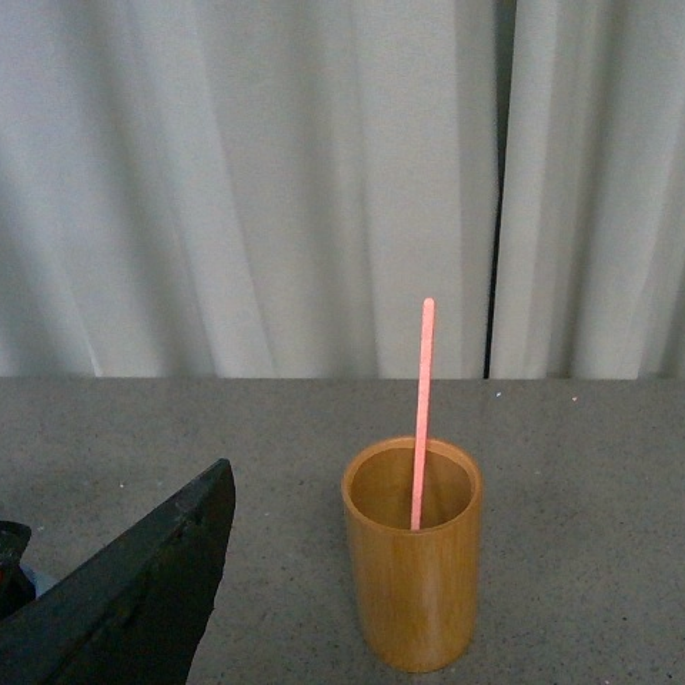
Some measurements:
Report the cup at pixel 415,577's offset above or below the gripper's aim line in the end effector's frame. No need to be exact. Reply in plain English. The up/down offset of the cup at pixel 415,577 from the tool axis, in gripper coordinates, is 8 inches down.
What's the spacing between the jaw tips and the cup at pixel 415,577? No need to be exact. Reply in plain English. Measured at the fingertips, my distance to the cup at pixel 415,577 is 9 inches.
